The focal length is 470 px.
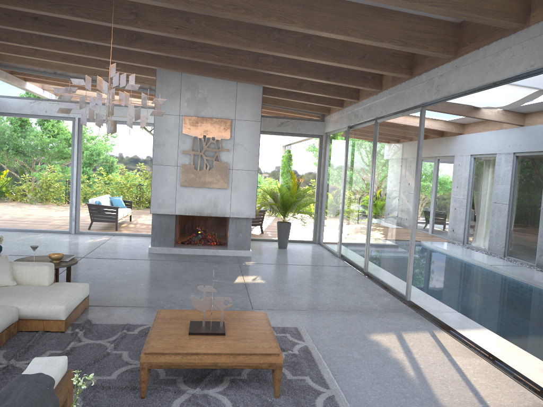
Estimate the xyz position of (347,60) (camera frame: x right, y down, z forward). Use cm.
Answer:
(103, -194, 636)

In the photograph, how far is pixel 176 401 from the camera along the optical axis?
3408mm

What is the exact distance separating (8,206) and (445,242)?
11284 millimetres

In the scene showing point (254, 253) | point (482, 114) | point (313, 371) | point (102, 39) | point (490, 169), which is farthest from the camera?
point (490, 169)

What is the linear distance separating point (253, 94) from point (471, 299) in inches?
210

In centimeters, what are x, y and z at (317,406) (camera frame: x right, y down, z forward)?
(34, 149, 345)

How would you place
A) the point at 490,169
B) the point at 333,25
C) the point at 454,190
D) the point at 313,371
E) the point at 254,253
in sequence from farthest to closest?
the point at 454,190, the point at 490,169, the point at 254,253, the point at 333,25, the point at 313,371

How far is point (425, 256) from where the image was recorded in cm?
1104

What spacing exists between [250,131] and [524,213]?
21.3 feet

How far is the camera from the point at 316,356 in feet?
14.4

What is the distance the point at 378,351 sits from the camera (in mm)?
4672

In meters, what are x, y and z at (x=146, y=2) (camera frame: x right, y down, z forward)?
(-1.31, -2.12, 4.94)

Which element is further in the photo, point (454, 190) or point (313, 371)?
point (454, 190)

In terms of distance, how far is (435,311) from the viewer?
623 cm

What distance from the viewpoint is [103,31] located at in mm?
7034

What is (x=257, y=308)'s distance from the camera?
5.86 meters

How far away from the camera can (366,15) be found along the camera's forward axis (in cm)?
516

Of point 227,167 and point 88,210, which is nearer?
point 227,167

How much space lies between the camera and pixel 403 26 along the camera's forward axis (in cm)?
522

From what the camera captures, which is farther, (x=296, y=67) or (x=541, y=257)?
(x=541, y=257)

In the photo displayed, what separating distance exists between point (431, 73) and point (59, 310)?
16.6 ft

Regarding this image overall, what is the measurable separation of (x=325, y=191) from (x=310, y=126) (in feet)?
5.32

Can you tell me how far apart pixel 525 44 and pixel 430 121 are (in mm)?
9363
